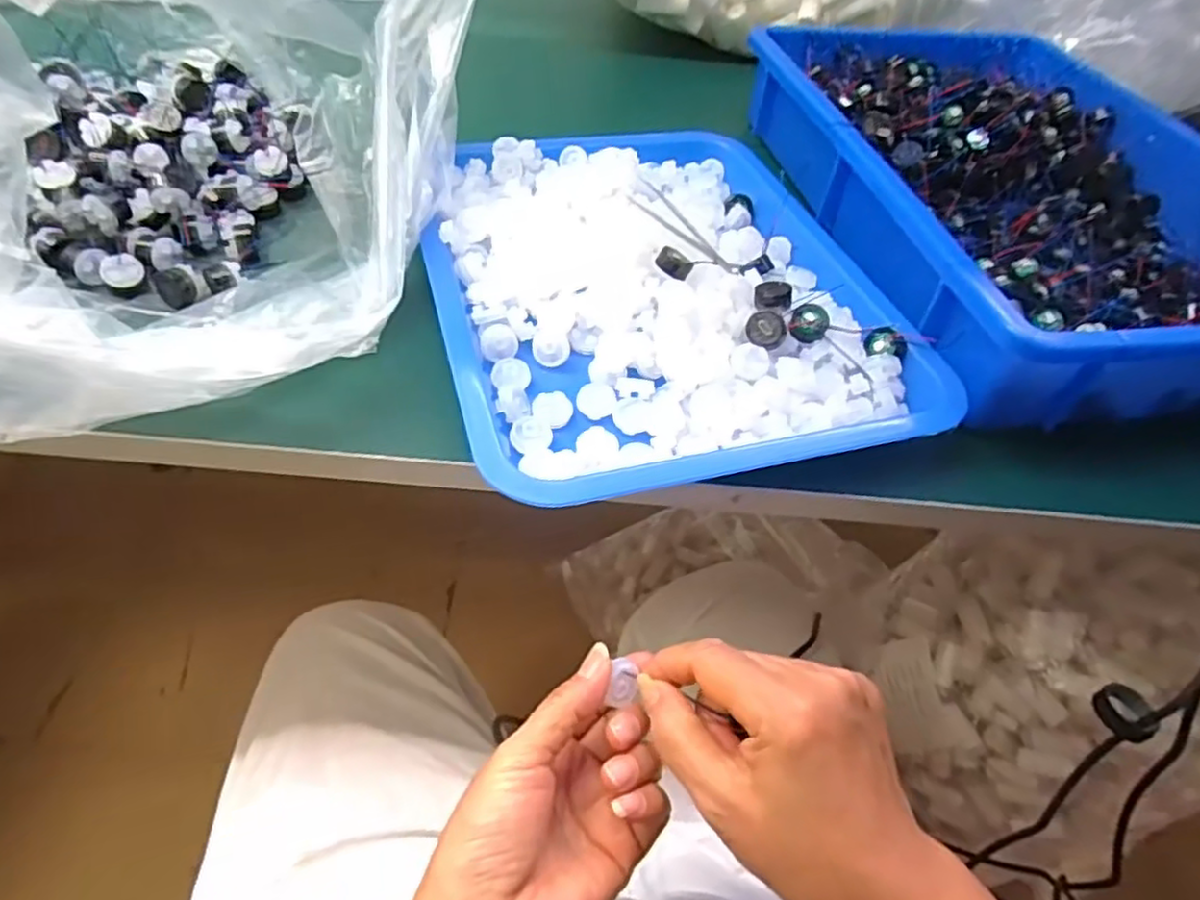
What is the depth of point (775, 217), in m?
0.41
